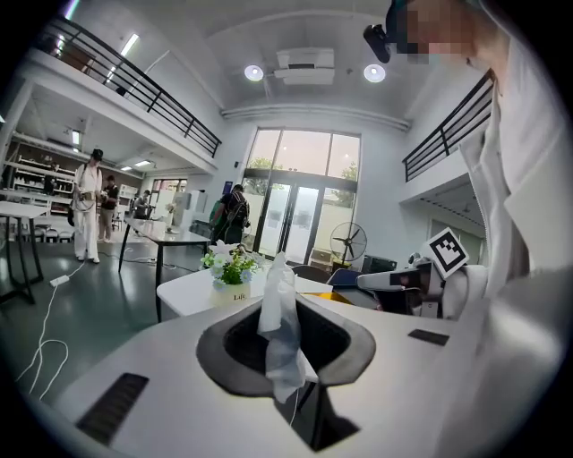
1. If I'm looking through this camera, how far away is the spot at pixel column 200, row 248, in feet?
10.8 feet
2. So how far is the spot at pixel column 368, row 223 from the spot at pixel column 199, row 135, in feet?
18.3 feet
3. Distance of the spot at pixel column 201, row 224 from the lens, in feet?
11.9 feet
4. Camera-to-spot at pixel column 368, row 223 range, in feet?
10.3 feet
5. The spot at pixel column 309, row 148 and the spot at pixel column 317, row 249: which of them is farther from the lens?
The spot at pixel column 309, row 148
